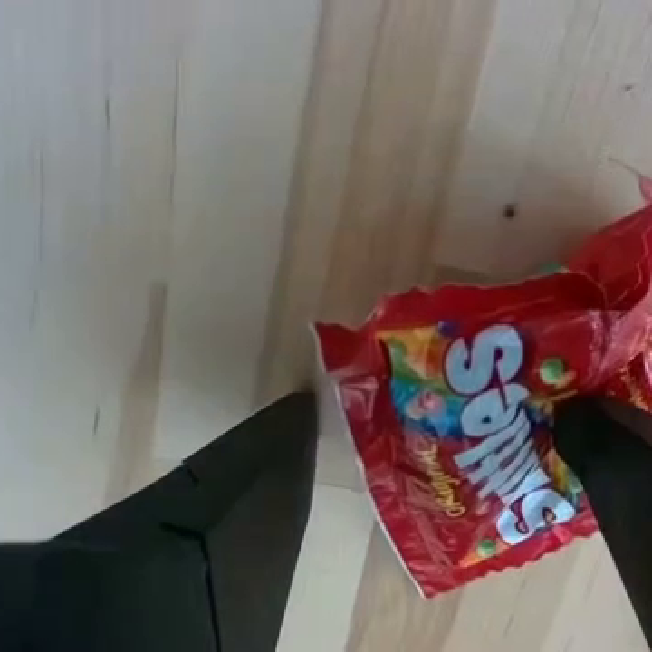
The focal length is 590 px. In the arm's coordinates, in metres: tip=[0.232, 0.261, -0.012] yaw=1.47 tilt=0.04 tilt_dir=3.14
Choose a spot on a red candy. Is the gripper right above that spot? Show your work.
Red candy: pixel (500, 435)
Spot straight below the gripper: (463, 424)
Offset right in the picture ≈ 0.004 m
Offset up in the picture ≈ 0.005 m
Picture right, in the arm's axes = (cos(yaw), sin(yaw)) = (cos(1.47), sin(1.47)) = (0.101, 0.995)
Picture up, in the arm's axes = (-sin(yaw), cos(yaw)) = (-0.995, 0.101)
Move = offset right × picture right + offset up × picture up = 0.004 × (0.101, 0.995) + 0.005 × (-0.995, 0.101) = (-0.005, 0.004) m
New position = tip + move = (0.232, 0.261) + (-0.005, 0.004) = (0.227, 0.265) m
Distance to move = √((-0.005)² + 0.004²) = 0.006 m
Lined up (within 0.02 m)? 0.006 < 0.02, so yes
